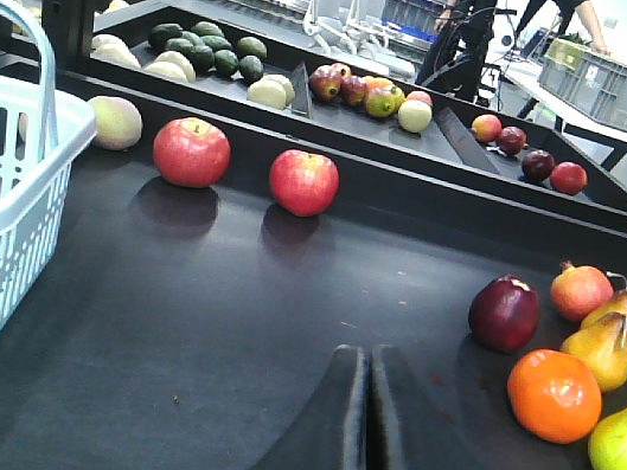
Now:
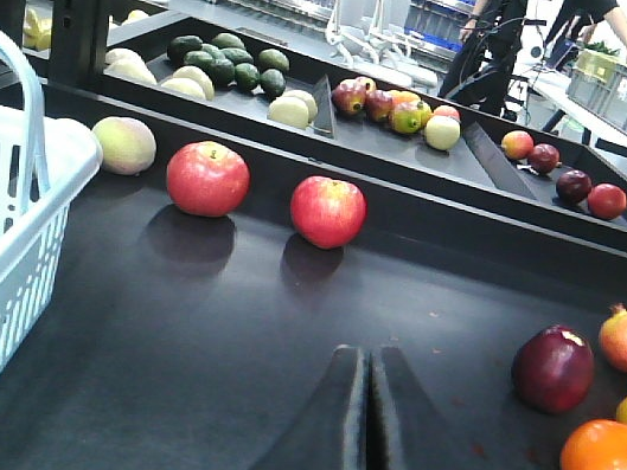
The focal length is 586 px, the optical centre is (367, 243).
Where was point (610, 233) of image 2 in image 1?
[569, 205]
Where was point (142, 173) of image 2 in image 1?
[130, 148]
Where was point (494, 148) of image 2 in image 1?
[465, 131]
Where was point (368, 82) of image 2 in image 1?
[343, 68]
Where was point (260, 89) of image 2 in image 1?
[239, 74]
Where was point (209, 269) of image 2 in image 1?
[195, 232]
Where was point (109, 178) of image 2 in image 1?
[99, 152]
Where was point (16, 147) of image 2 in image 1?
[21, 114]
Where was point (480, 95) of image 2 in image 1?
[455, 83]
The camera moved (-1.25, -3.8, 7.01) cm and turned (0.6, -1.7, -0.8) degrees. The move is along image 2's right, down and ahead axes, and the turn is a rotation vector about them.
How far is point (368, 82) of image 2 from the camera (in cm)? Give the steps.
Same point in image 1: (343, 68)
Lens distortion: small
With the camera's turn undone = (343, 68) rotated by (-0.6, 1.7, 0.8) degrees = (363, 75)
Parallax in y = 75 - 82 = -7 px, too small to triangulate
Depth ≈ 152.4 cm
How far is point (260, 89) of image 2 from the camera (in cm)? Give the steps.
Same point in image 1: (239, 74)
Lens distortion: small
With the camera's turn undone = (239, 74) rotated by (-0.6, 1.7, 0.8) degrees = (260, 80)
Parallax in y = 80 - 89 = -9 px, too small to triangulate
Depth ≈ 138.7 cm
